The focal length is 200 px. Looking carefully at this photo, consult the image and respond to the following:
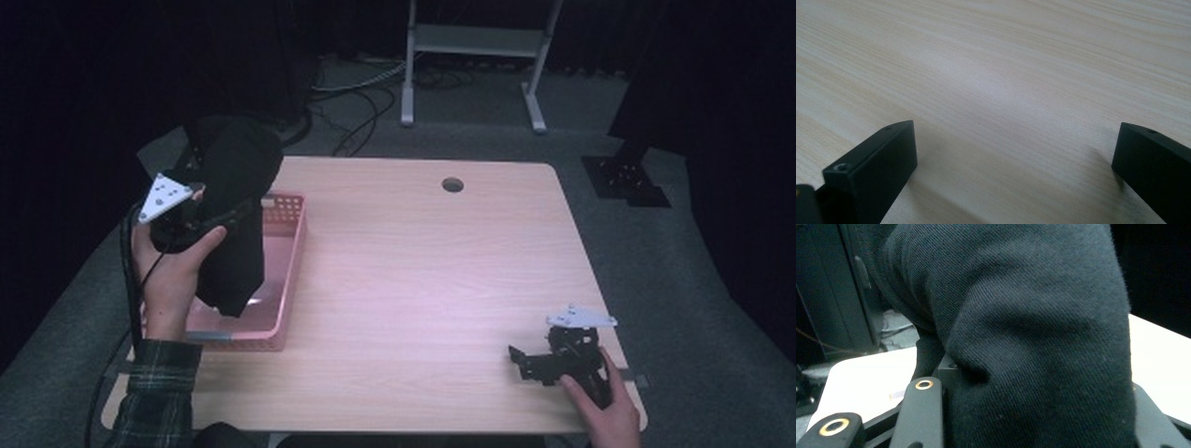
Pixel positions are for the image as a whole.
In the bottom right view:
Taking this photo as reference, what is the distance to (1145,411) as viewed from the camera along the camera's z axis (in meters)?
0.063

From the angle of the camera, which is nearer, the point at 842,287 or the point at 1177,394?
the point at 1177,394

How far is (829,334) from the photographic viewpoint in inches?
52.10

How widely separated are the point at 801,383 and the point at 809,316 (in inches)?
15.56

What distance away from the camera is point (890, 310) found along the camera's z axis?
89.02 inches

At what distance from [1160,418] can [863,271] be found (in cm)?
155.0

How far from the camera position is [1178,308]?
1.198 metres

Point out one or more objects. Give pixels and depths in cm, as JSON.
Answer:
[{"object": "black garment", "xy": [1020, 336], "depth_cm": 5.8}, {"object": "desk", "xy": [865, 379], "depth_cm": 35.6}]

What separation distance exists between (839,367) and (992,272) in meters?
0.439

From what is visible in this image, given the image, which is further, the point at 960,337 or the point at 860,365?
the point at 860,365

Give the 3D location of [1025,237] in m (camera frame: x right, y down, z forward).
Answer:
(0.009, -0.029, 0.060)

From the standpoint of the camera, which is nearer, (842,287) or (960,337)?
(960,337)

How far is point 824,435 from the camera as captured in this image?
5.6cm

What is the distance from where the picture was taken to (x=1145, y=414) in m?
0.063

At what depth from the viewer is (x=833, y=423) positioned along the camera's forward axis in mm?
61

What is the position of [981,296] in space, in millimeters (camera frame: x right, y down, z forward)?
(-4, -12, 61)

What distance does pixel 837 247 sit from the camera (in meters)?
1.115

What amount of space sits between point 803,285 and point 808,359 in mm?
506
